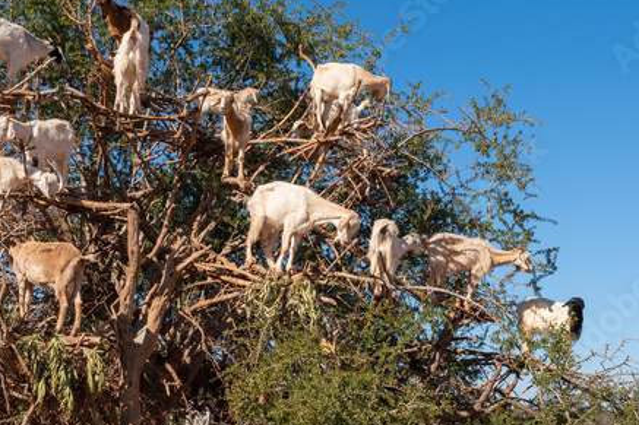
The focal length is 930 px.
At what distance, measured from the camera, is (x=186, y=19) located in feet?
40.7

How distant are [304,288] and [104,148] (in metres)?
3.31

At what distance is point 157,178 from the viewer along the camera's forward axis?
1100 cm

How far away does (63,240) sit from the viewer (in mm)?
10353

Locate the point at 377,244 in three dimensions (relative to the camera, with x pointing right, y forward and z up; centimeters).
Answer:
(55, 875, -31)

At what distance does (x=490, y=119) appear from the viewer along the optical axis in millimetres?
11319

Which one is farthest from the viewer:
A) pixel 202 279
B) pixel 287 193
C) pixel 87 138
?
pixel 87 138

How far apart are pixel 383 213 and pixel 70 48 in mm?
4733

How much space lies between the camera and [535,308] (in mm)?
10228

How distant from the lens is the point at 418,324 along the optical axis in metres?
8.85

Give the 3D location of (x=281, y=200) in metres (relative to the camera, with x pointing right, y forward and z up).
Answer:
(-0.36, 8.67, 0.10)

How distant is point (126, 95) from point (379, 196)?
4106 mm

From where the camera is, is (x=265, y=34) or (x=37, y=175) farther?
(x=265, y=34)

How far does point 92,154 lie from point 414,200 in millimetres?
4393

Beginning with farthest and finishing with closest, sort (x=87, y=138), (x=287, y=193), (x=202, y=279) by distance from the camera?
(x=87, y=138) → (x=202, y=279) → (x=287, y=193)

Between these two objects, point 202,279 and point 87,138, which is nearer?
point 202,279

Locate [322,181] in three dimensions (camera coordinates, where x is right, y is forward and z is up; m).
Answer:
(0.03, 12.09, 0.39)

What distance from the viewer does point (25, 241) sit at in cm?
925

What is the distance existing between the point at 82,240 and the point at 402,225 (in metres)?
4.45

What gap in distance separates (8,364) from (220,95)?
3290mm

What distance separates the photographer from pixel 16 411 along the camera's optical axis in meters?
9.25

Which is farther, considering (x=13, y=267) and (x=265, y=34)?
(x=265, y=34)

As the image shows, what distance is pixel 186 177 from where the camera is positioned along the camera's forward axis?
12195 millimetres
